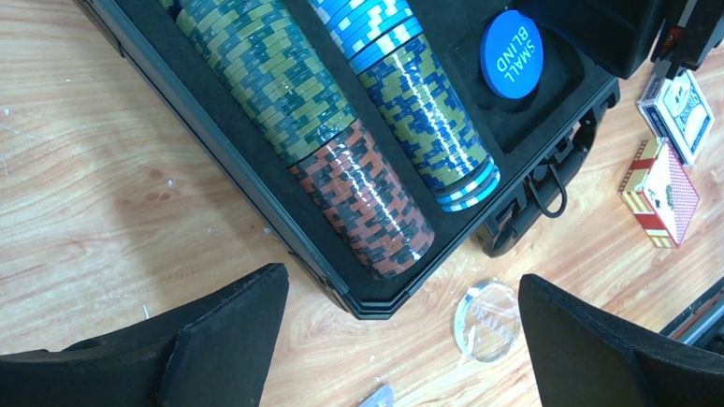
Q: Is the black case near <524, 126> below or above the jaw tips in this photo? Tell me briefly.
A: In the photo, the black case near <524, 126> is above the jaw tips.
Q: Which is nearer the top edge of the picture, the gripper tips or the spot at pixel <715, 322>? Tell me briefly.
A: The gripper tips are closer to the top edge than the spot at pixel <715, 322>.
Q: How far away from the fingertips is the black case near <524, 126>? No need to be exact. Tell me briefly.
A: About 15 centimetres straight-line.
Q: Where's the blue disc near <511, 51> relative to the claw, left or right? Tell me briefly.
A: From what I can see, right.
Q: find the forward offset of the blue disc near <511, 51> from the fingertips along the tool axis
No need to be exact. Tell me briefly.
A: The blue disc near <511, 51> is 15 centimetres ahead.
